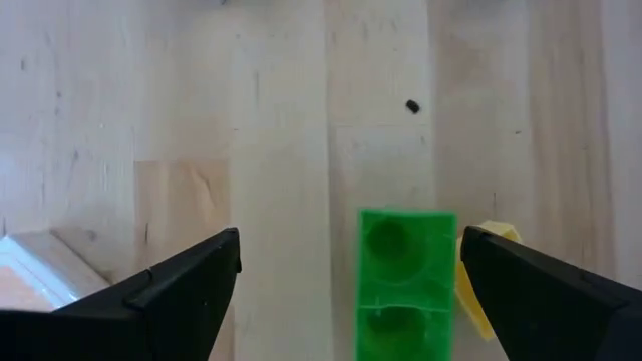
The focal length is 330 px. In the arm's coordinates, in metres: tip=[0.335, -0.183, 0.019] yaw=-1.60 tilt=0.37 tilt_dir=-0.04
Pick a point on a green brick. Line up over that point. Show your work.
Green brick: at (407, 281)
Going straight down, the gripper lands at: (353, 240)
Error right in the picture ≈ 0.017 m
Error up in the picture ≈ -0.013 m
Picture right, in the arm's axes = (cos(yaw), sin(yaw)) = (cos(-1.60), sin(-1.60)) = (-0.029, -1.000)
Picture up, in the arm's axes = (-sin(yaw), cos(yaw)) = (1.000, -0.029)
Move = error right · picture right + error up · picture up = 0.017 · (-0.029, -1.000) + (-0.013) · (1.000, -0.029) = (-0.013, -0.017) m
Target = tip + move = (0.335, -0.183) + (-0.013, -0.017) = (0.322, -0.200) m
Distance to move = √((-0.013)² + (-0.017)²) = 0.021 m
Already lined up (within 0.02 m)? 0.021 ≥ 0.02, so no
